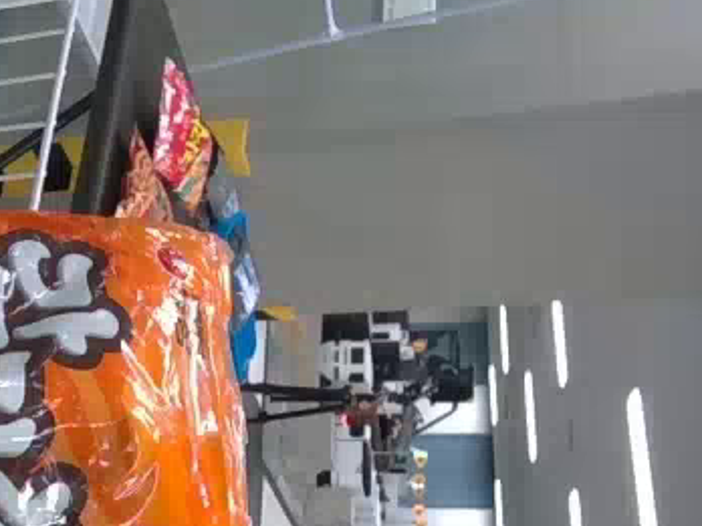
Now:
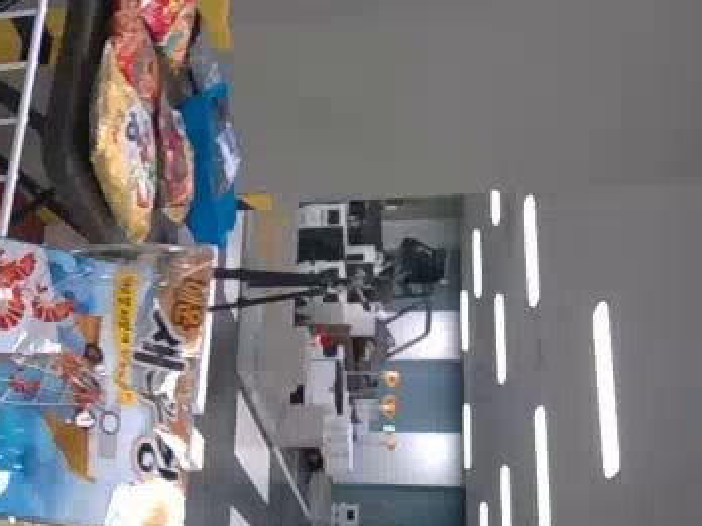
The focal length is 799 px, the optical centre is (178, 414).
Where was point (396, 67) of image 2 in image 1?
[416, 188]
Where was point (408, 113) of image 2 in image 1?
[430, 230]
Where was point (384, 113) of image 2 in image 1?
[405, 230]
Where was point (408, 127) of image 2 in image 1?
[430, 243]
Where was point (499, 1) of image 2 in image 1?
[520, 127]
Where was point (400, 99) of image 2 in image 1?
[421, 218]
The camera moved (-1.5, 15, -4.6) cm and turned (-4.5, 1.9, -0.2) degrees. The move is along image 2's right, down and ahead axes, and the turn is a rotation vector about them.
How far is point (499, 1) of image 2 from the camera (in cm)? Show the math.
Match in image 1: (520, 127)
Lens distortion: too large to triangulate
Estimated depth ≈ 167.8 cm
